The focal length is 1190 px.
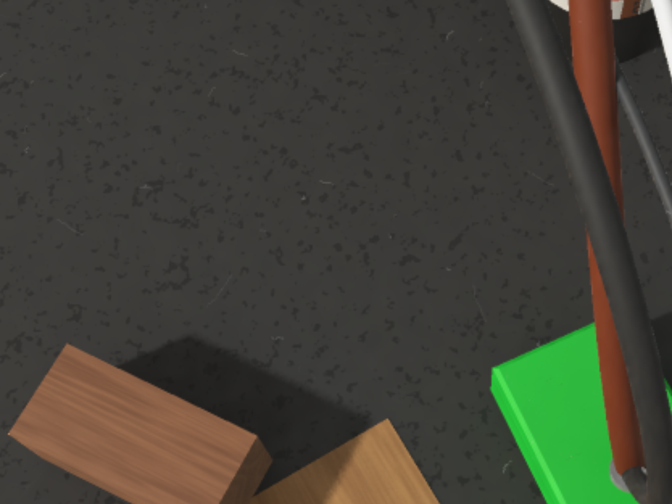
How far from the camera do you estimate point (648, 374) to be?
0.301m

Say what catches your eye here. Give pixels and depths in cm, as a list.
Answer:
- block (144, 445): 47.9 cm

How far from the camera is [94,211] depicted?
1.869 feet

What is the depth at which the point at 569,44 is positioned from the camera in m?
0.565

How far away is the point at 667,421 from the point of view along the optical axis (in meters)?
0.313

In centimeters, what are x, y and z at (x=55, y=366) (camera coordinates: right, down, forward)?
(-11.2, 4.6, 49.6)

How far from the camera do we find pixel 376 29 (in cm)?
59.5

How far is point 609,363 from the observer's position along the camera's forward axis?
0.405 metres

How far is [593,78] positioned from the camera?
347 millimetres

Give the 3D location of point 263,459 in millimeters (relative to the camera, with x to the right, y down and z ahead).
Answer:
(-30, 86, 499)

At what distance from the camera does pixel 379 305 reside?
1.762 feet
